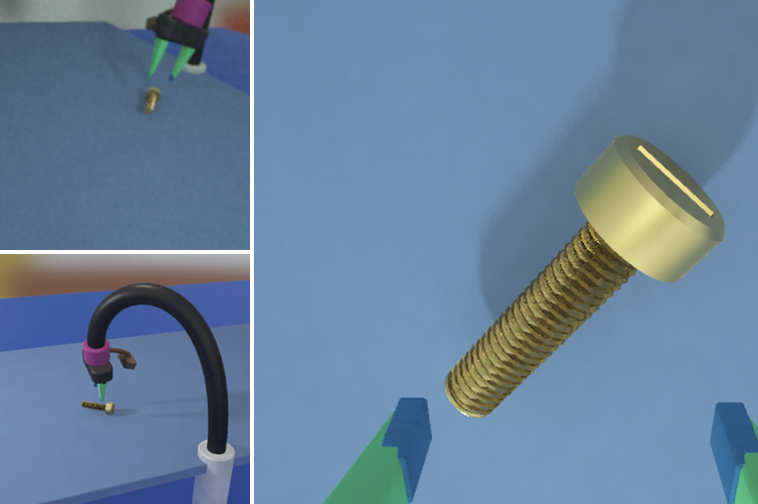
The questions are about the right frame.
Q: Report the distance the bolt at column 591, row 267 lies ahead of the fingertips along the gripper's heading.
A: 1.9 in.
